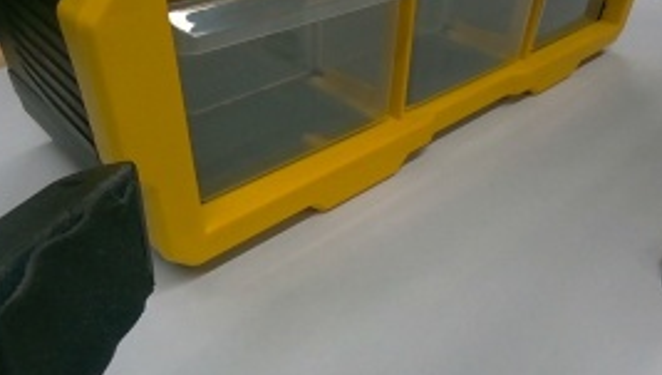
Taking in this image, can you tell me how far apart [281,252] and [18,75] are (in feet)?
0.494

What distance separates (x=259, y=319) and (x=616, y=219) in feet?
0.582

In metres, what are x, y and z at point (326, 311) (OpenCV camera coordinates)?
(-0.002, 0.048, 0.208)

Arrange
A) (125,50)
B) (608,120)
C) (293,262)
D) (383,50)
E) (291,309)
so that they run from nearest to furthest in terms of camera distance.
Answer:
(125,50) → (291,309) → (293,262) → (383,50) → (608,120)

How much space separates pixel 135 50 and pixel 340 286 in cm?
11.6

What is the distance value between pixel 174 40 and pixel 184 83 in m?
0.023

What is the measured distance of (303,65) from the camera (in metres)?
0.223

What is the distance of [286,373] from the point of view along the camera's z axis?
0.185 meters

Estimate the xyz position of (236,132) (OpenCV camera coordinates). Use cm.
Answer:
(-3.6, -2.1, 21.5)

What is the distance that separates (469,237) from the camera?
9.56 inches

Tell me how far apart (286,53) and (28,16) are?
0.099 meters

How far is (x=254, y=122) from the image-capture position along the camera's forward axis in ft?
0.718

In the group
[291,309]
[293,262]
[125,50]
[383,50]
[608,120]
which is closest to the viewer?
[125,50]

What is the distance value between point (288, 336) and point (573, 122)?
0.235 metres

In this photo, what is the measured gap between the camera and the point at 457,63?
300 millimetres

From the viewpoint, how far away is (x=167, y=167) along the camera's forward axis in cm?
18.2

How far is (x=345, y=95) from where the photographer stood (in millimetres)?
249

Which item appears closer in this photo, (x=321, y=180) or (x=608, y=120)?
(x=321, y=180)

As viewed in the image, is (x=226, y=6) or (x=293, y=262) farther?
(x=293, y=262)

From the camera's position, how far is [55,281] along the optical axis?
2.73 inches

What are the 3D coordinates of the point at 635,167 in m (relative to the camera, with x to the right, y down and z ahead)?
(0.172, -0.011, 0.291)

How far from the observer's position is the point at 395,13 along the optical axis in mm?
243

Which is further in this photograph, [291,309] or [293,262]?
[293,262]
